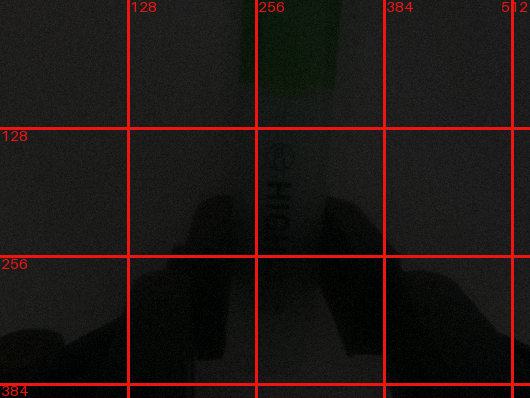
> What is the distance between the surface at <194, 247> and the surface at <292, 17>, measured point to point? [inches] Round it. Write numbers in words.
Two inches
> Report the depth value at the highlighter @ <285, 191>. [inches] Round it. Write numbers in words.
Three inches
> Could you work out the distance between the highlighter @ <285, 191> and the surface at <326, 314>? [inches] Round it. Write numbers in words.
Two inches
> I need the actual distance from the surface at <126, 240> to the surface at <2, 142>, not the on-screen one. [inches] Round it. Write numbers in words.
Two inches
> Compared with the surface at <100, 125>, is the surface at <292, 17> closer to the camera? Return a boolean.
True
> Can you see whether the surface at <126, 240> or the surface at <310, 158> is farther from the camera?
The surface at <126, 240>
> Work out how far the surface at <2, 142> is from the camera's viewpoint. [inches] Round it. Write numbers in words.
Four inches
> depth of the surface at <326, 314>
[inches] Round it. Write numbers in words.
Four inches
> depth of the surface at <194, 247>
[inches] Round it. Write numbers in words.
Three inches
